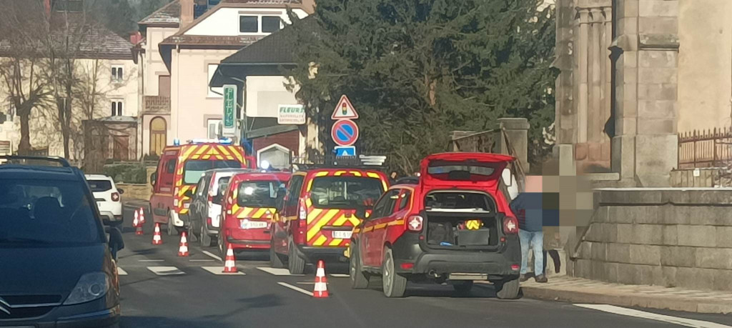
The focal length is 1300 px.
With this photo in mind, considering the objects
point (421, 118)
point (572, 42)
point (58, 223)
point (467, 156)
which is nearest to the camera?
point (58, 223)

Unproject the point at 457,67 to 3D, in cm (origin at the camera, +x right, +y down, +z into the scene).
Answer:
(262, -275, 3703)

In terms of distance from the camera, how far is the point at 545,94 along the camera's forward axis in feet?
123

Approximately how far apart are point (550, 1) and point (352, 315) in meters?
38.6

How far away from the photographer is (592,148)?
28.3m

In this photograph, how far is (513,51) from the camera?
123 ft

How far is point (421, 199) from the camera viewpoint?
16891 millimetres

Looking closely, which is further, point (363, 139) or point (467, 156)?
point (363, 139)

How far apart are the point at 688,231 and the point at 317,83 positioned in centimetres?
2464

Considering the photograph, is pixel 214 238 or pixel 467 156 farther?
pixel 214 238

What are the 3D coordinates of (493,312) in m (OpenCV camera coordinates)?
(1.49, 1.73, 15.14)

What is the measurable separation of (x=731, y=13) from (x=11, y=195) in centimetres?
1849

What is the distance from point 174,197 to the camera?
33.1m

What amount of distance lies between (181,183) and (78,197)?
2217cm

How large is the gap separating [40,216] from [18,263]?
122 centimetres

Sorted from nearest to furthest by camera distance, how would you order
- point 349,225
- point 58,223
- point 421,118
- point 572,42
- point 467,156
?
point 58,223 < point 467,156 < point 349,225 < point 572,42 < point 421,118

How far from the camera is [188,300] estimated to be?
53.1 feet

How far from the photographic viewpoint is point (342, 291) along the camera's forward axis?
18.3 m

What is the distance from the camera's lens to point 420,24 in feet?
119

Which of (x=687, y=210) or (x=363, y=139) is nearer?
(x=687, y=210)

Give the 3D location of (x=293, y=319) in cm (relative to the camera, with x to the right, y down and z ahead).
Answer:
(-78, 167, 1389)

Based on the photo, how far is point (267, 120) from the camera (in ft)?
232

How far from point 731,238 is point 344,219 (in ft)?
22.2
